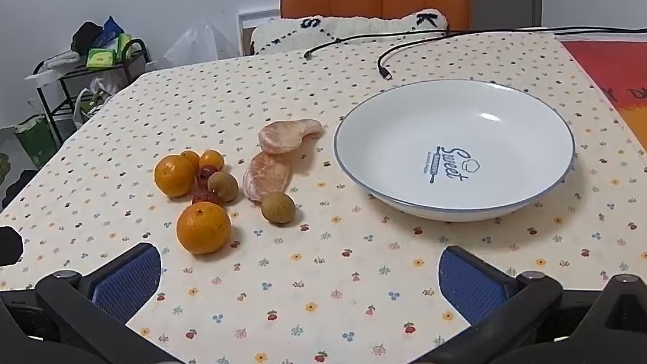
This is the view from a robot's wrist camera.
How wide do my fingers need to spread to hold the small orange near (202, 228)? Say it as you would aloud. Answer: Four centimetres
Compute the depth of the small orange near (202, 228) in camera coordinates. Say it as you would aloud. Answer: Thirty-two centimetres
How far away from the viewer does the white plate sit? Say it as you would aloud. Answer: Thirty-nine centimetres
